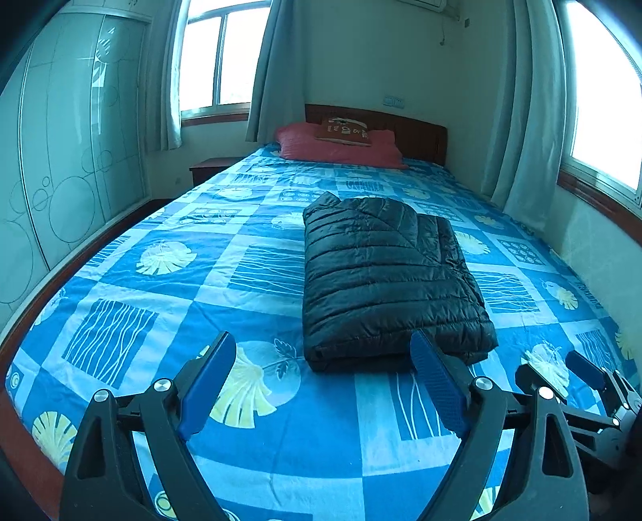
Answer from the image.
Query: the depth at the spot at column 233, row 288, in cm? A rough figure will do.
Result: 40 centimeters.
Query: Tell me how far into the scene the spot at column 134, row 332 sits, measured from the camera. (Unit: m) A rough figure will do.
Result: 0.28 meters.
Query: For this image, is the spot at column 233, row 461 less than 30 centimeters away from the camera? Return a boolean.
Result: True
